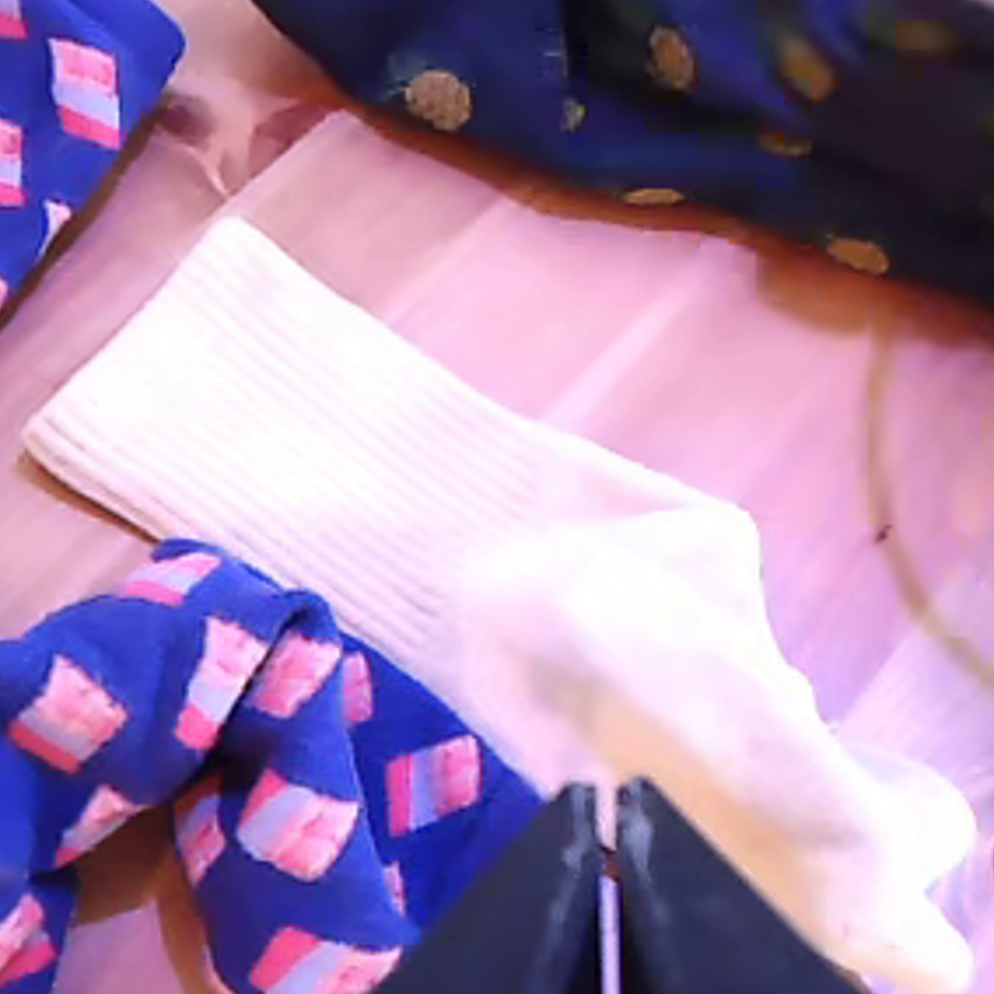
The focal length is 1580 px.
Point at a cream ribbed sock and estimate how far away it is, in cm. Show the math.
Location: (544, 575)
Endpoints: (116, 337), (971, 844)
Size in the image = √((971 - 116)² + (844 - 337)²) = 994 px
True size ≈ 20.6 cm
Distance = focal length × true size / size in the image = 1580 × 20.6 / 994 = 32.7 cm
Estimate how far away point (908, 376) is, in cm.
37.7
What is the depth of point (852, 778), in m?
0.280
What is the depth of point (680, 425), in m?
0.363
